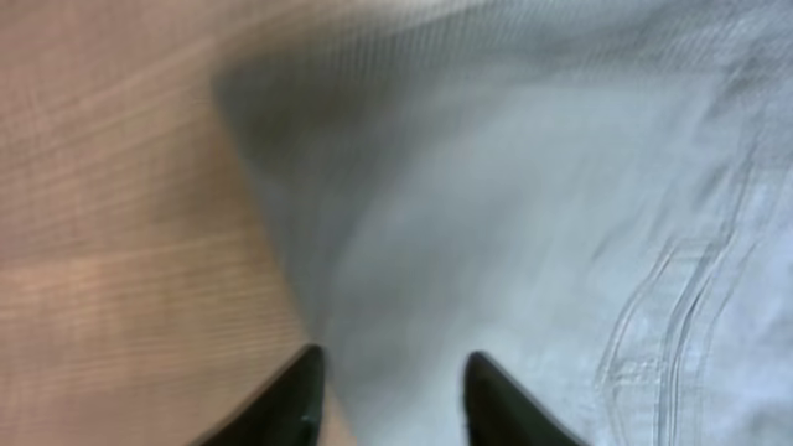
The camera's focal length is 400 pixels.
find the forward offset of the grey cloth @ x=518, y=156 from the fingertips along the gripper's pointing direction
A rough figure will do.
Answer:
89 millimetres
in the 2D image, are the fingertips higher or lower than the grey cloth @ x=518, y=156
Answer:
lower
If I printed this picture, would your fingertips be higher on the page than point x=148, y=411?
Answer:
yes
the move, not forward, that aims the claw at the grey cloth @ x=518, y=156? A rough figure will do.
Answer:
50 millimetres right and 25 millimetres up
